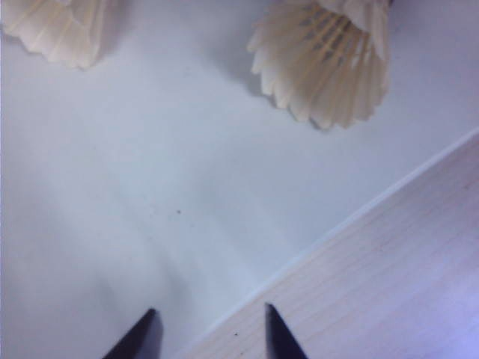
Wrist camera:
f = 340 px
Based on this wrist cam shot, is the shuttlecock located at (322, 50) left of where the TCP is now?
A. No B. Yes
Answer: A.
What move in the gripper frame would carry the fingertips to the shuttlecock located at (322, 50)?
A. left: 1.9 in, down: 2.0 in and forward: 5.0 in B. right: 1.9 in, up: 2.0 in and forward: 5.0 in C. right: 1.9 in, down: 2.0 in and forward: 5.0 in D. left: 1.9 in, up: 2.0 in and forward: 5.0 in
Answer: B.
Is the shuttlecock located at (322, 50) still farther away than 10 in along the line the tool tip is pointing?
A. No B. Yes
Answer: A.
